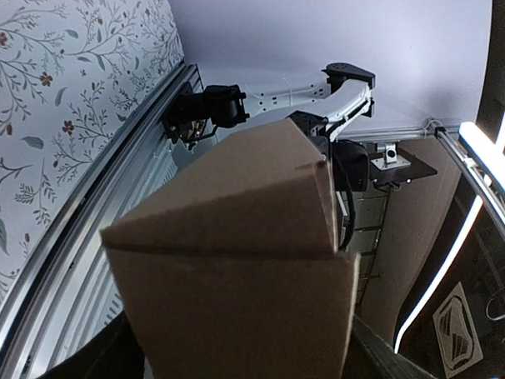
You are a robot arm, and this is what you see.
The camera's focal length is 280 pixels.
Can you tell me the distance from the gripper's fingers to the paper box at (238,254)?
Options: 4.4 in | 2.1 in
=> 2.1 in
